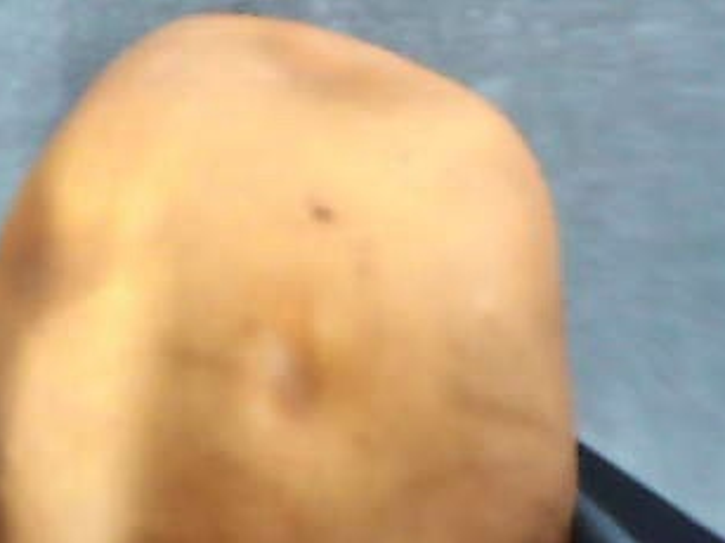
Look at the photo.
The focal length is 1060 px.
- How far into the scene is the potato at (270, 435), counting from the camera? [inches] Number only.
= 3.2
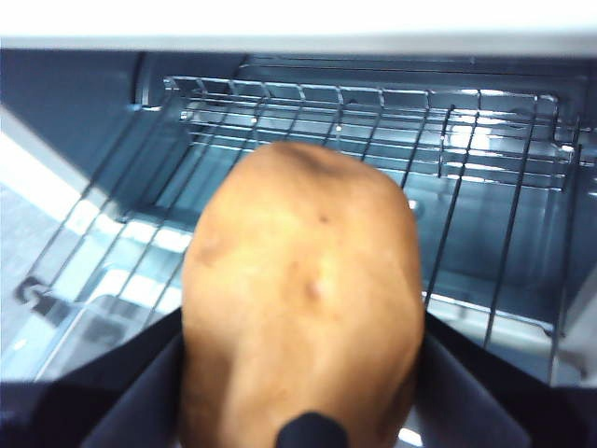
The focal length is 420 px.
- How far into the scene is the rack at (373, 122), counting from the camera? [inches] Number only.
= 10.9
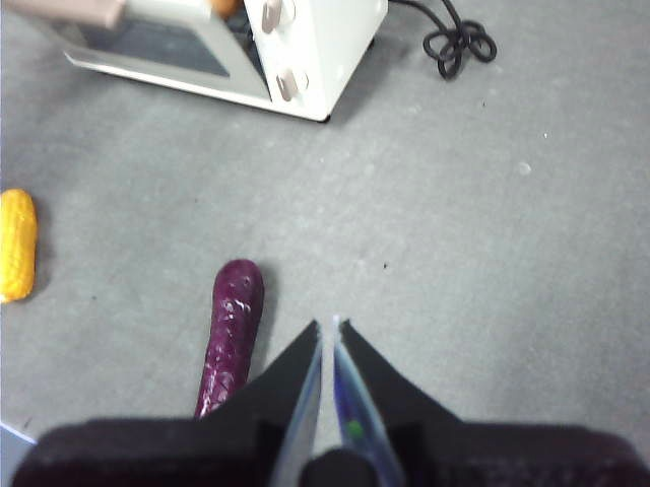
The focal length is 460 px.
- How far into the scene is point (146, 412), counting from the camera? [inches] Number only.
= 14.7
